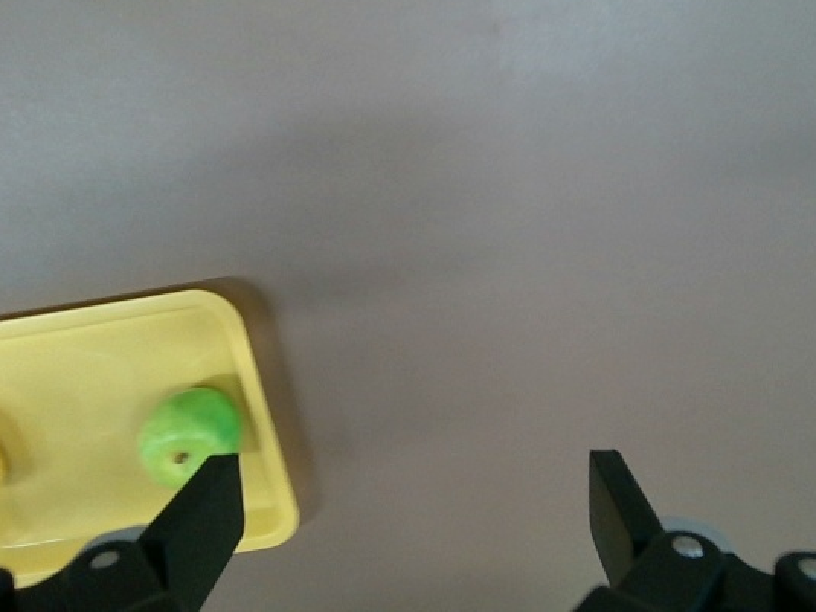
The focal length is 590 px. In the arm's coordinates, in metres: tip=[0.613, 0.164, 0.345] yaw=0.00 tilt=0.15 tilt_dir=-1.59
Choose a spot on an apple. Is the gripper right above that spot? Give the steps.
Apple: pixel (195, 425)
Spot straight below the gripper: (438, 209)
Gap right in the picture: about -0.199 m
Gap up in the picture: about -0.161 m
Picture right, in the arm's axes = (cos(yaw), sin(yaw)) = (cos(0.00), sin(0.00)) = (1.000, 0.000)
Picture up, in the arm's axes = (-sin(yaw), cos(yaw)) = (0.000, 1.000)
Move = gap right * picture right + gap up * picture up = -0.199 * (1.000, 0.000) + (-0.161) * (0.000, 1.000) = (-0.199, -0.161) m
Target = tip + move = (0.613, 0.164) + (-0.199, -0.161) = (0.414, 0.003) m
Distance to move = sqrt((-0.199)^2 + (-0.161)^2) = 0.256 m
Lined up (within 0.02 m)? 0.256 >= 0.02, so no
